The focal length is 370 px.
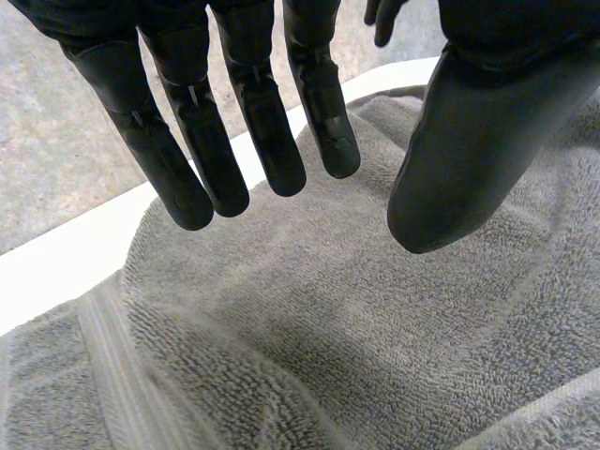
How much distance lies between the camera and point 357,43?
887 mm

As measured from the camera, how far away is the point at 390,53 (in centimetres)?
95.9

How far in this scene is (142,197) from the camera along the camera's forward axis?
1.937 ft

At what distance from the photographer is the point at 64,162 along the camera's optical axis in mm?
583

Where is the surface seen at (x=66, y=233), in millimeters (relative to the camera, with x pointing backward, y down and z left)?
(-554, 9, 356)

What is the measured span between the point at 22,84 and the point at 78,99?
0.229 feet

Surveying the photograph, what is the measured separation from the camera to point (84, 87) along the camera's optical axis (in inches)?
22.73

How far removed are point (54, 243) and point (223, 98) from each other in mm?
392

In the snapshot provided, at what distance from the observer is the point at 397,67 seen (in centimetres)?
84.4

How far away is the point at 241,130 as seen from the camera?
75.7 centimetres

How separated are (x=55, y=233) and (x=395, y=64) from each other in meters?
0.818

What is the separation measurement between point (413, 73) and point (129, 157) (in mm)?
569

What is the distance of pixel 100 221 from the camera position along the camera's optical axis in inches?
21.56

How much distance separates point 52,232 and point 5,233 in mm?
62

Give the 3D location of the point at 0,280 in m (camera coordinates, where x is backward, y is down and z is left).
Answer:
(-0.483, 0.070, 0.398)

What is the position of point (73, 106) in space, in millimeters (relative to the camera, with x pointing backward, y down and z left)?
(-575, -192, 358)

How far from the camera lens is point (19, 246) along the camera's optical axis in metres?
0.569

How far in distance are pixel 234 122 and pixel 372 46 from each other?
43.2cm
